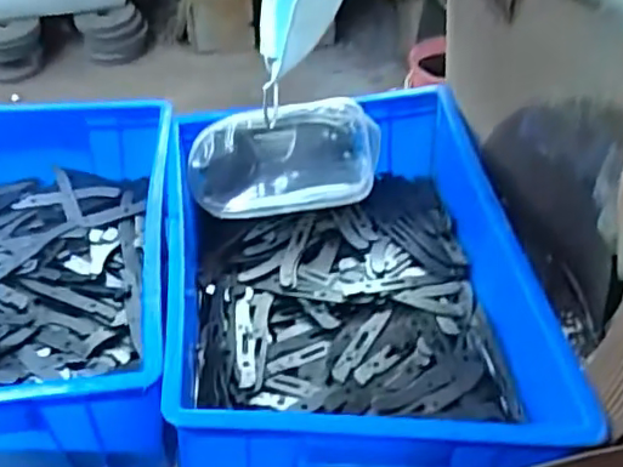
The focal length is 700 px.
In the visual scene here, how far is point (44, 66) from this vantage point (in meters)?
2.112

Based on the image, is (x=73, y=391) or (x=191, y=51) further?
(x=191, y=51)

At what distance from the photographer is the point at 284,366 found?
2.056 feet

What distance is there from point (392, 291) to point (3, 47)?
6.023 feet

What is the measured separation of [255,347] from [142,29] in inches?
68.41

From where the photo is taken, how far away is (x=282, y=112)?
743 mm

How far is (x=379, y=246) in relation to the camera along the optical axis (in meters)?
0.716

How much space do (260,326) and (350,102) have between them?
0.250 m

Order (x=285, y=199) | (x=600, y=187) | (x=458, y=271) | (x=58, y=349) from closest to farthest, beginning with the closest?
1. (x=600, y=187)
2. (x=58, y=349)
3. (x=458, y=271)
4. (x=285, y=199)

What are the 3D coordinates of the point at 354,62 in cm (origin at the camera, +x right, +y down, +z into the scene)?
(12.3, -52.0, 218.5)

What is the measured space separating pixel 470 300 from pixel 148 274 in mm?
321

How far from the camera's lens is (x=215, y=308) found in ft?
2.213

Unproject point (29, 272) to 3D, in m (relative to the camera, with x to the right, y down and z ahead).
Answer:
(-0.292, 0.040, 0.691)

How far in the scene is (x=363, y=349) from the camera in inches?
24.61

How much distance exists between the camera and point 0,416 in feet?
1.579

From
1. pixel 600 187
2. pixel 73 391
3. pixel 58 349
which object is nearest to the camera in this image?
pixel 73 391

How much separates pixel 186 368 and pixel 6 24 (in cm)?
183.9

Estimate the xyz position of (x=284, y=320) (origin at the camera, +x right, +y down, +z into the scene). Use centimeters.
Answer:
(-2.6, 8.4, 66.8)

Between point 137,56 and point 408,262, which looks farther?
point 137,56

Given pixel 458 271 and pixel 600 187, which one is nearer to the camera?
pixel 600 187

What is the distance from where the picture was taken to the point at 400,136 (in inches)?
31.40

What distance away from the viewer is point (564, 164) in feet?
1.987
